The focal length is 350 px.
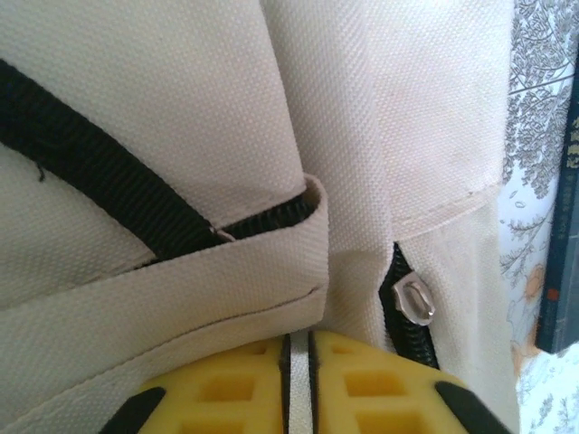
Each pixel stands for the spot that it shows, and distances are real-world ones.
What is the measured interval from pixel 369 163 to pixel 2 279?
0.263 ft

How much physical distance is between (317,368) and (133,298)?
3.9 centimetres

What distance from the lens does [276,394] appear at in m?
0.063

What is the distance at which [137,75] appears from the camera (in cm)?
6.5

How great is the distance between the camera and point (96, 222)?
0.067 metres

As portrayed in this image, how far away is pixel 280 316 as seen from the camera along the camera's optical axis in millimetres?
83

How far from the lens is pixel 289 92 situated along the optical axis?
0.268 feet

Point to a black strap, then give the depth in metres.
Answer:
(99, 172), 0.063 metres

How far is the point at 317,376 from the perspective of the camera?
6.8cm

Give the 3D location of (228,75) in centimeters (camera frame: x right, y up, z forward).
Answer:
(-1.3, 2.9, 7.1)

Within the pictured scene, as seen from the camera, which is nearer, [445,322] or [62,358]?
[62,358]

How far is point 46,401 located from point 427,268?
10.1cm

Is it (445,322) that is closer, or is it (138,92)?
(138,92)

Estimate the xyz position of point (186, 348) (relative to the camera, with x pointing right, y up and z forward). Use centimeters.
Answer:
(-2.3, -2.8, 7.6)

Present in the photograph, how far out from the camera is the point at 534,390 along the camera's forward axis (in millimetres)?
218

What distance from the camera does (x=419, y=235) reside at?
0.357ft

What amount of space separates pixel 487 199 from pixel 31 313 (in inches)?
5.40

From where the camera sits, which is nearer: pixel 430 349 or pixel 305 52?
pixel 305 52
